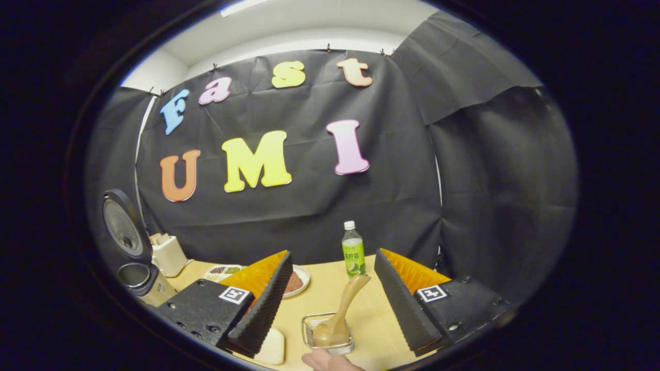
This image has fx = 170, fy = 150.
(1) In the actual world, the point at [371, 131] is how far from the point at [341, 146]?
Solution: 0.182 m
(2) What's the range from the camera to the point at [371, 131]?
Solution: 0.779 m
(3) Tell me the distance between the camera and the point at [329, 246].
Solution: 0.788 m
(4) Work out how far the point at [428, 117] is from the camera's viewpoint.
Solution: 0.720 m
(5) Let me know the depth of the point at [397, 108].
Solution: 0.775 m
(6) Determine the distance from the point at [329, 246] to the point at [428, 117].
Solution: 0.952 m
